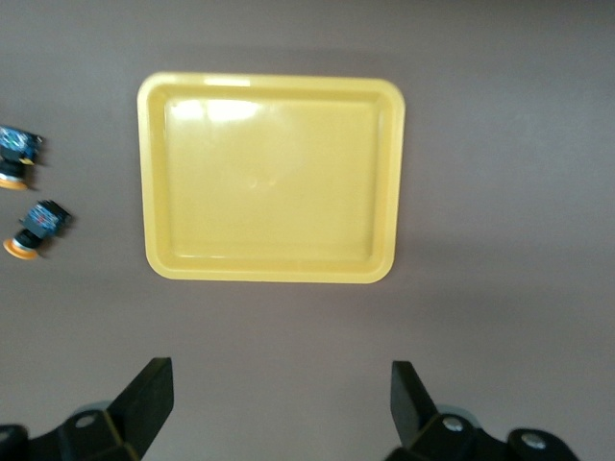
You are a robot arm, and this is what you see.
<question>Tell me the sideways offset of the yellow tray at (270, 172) relative to the end effector. A rough figure will do. Write numbers in words.</question>
<answer>left by four centimetres</answer>
<question>How far above or below the gripper's pointing line is the yellow tray in the wrist camera image? A rough figure will do. Write numbers in words.</question>
<answer>up by ten centimetres</answer>
<question>How far forward is the yellow tray, measured from the fingertips along where the gripper points? A rough figure will do. Write numbers in words.</question>
<answer>thirty-five centimetres</answer>
